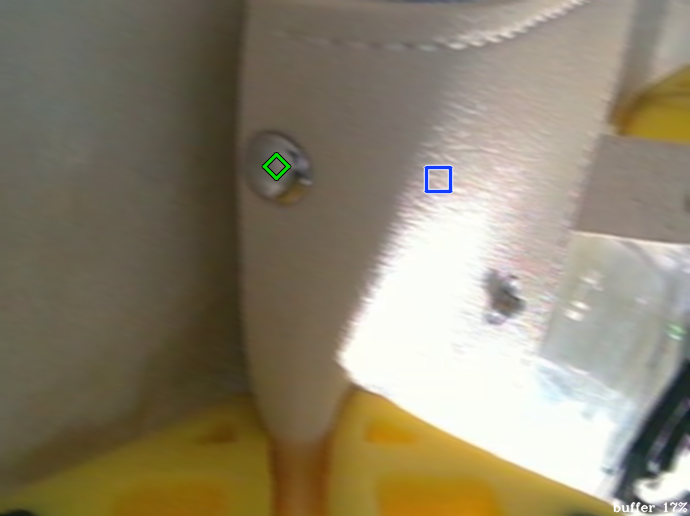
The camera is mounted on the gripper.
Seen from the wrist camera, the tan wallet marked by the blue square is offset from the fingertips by 1.4 centimeters right.
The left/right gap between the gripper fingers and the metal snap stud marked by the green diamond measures 0.2 centimeters left.
